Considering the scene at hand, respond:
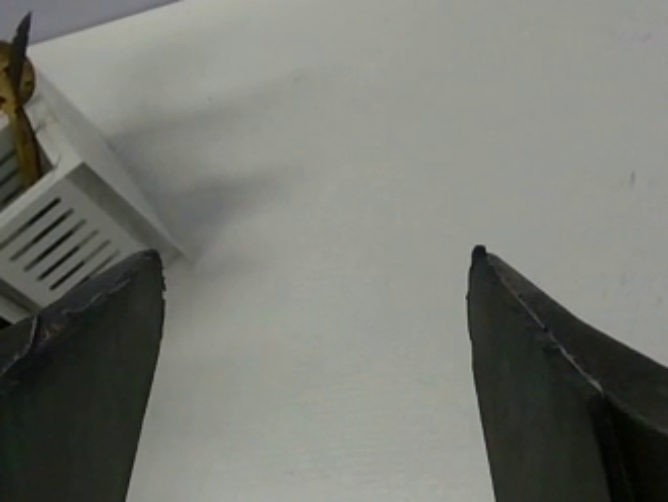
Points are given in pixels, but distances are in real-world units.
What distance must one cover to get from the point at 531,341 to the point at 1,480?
0.062 meters

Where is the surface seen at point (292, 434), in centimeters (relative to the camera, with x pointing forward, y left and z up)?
(47.6, 2.4, -10.6)

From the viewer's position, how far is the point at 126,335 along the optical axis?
127mm

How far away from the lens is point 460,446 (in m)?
0.432

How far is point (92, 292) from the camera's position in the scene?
12.2 centimetres

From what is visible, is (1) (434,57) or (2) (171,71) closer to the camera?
(1) (434,57)

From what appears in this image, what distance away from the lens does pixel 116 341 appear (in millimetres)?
122

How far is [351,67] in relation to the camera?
0.613 m

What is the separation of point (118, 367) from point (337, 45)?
0.543m

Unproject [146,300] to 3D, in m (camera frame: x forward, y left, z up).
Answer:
(0.138, 0.032, -0.008)

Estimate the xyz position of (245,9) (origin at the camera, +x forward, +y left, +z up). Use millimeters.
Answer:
(706, 80, 220)

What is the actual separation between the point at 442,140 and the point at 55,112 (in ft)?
0.851

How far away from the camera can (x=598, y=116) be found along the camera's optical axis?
19.73 inches

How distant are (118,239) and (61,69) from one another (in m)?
0.316

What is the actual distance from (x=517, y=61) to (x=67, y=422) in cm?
50.2

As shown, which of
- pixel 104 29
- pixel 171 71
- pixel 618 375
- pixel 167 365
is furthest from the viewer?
pixel 104 29

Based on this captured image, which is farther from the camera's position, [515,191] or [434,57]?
[434,57]

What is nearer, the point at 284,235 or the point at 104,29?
the point at 284,235

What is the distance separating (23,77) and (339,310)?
254mm

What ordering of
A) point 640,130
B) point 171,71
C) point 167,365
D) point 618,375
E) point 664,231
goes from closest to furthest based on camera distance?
point 618,375 → point 664,231 → point 640,130 → point 167,365 → point 171,71

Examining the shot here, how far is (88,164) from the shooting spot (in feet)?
1.568

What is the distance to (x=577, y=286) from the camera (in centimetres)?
45.0

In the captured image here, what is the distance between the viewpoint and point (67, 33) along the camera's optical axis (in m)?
0.805
